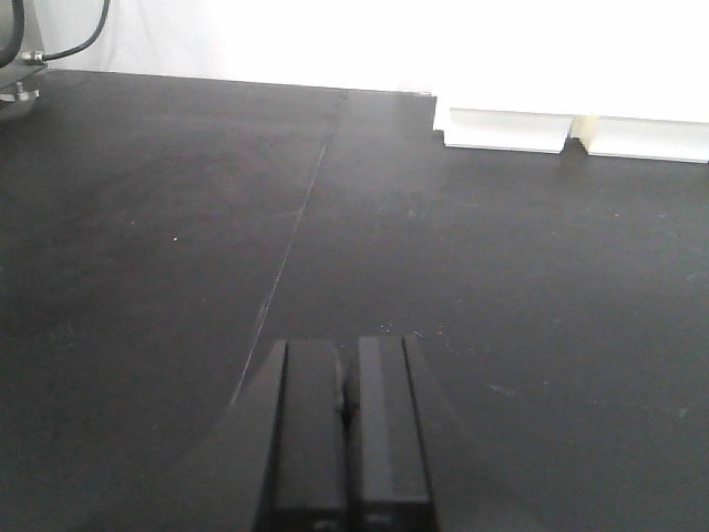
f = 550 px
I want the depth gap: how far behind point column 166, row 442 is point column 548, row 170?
11.6 in
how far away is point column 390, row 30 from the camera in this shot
30.2 in
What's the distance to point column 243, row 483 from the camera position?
2.7 in
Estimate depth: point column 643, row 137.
23.0 in
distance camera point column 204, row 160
22.5 in
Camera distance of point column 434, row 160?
23.2 in
